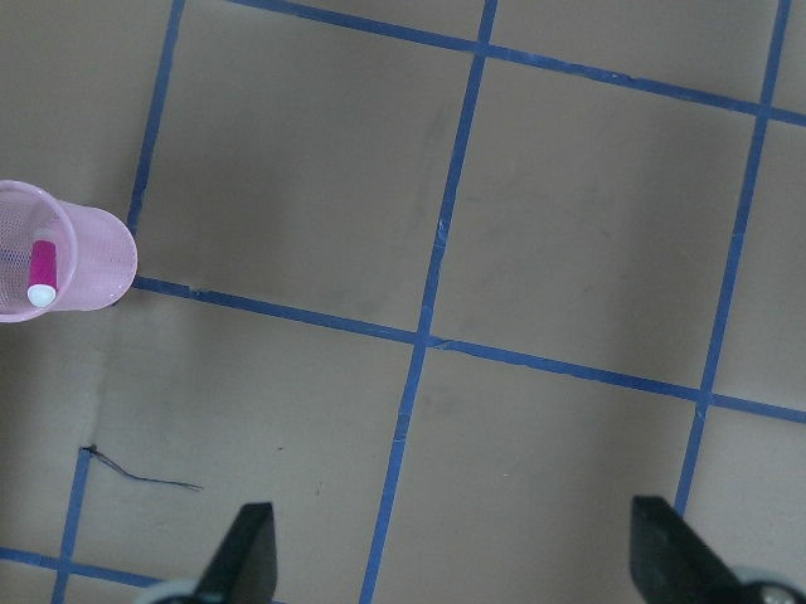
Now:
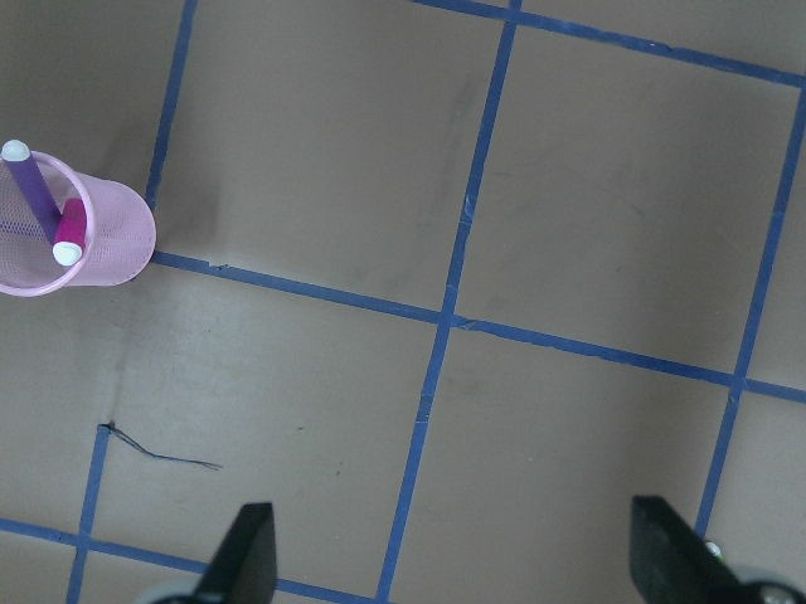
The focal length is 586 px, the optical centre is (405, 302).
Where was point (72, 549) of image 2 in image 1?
[53, 572]
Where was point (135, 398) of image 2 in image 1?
[116, 421]
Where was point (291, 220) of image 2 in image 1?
[270, 245]
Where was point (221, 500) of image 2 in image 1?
[201, 521]
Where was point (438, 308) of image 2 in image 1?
[414, 329]
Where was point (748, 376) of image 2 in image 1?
[714, 391]
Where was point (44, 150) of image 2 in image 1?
[28, 180]
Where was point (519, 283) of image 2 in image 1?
[492, 304]
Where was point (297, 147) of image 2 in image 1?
[276, 175]
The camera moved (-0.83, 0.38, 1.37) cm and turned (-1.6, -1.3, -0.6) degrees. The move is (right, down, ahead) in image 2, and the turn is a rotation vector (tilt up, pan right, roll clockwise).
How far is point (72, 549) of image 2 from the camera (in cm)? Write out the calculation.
Match in image 1: (53, 572)
Lens distortion: small
With the camera's turn undone = (53, 572) rotated by (1.6, 1.3, 0.6) degrees = (72, 546)
Shift in y = 546 − 549 = -3 px, too small to triangulate
Depth ≈ 47.2 cm
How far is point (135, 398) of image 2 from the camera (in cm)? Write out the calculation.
Match in image 1: (116, 421)
Lens distortion: small
With the camera's turn undone = (116, 421) rotated by (1.6, 1.3, 0.6) degrees = (133, 400)
Shift in x = 133 − 135 = -2 px, too small to triangulate
Depth ≈ 46.5 cm
